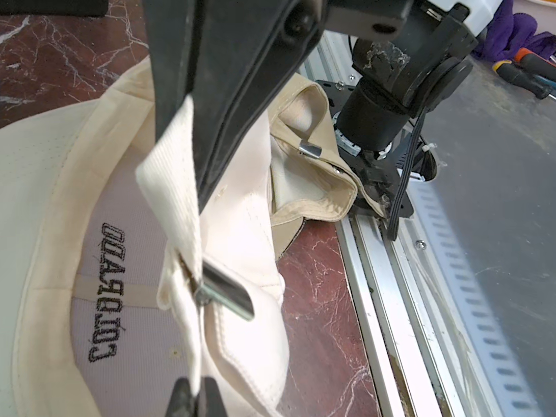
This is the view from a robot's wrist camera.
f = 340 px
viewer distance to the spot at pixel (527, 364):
344 millimetres
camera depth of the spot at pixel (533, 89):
668 millimetres
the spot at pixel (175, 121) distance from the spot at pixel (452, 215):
397 millimetres
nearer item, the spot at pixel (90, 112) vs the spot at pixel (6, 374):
the spot at pixel (6, 374)
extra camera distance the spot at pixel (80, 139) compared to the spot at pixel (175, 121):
95 millimetres
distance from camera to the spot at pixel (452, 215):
424 millimetres
